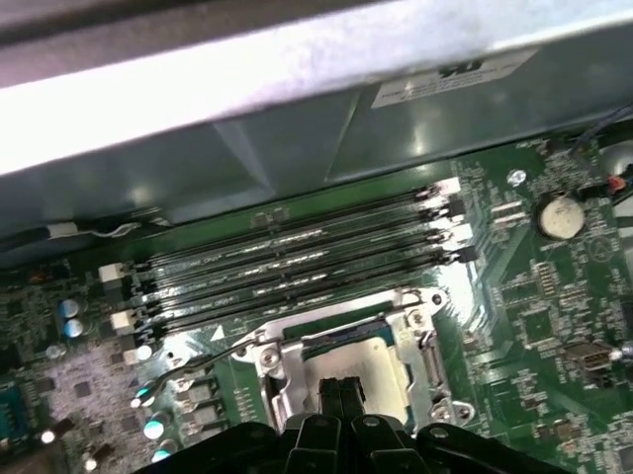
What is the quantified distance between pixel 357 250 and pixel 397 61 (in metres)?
0.124

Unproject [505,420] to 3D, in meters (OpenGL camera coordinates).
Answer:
(0.093, -0.087, -0.188)

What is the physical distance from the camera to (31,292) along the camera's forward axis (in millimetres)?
180

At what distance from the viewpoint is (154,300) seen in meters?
0.178

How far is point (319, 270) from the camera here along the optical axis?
0.598 feet

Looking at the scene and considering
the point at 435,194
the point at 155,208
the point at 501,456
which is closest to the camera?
the point at 501,456

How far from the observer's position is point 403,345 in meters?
0.179

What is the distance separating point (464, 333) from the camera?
0.188 metres

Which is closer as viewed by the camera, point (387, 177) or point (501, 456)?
point (501, 456)

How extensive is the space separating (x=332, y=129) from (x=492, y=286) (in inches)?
5.31

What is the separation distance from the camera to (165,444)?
0.587 ft

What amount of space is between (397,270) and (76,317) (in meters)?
0.150

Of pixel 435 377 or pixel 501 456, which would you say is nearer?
pixel 501 456

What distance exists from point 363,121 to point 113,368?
164 mm

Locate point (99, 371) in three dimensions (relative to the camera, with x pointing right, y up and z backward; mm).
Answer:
(-101, -60, -181)

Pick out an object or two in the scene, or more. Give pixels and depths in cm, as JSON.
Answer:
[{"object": "cpu", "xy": [375, 368], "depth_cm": 17.8}, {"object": "metal-framed socket", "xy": [272, 370], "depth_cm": 18.0}, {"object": "case wall", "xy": [298, 148], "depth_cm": 10.3}]

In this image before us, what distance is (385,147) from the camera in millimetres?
130

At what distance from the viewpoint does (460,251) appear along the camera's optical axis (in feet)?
0.565
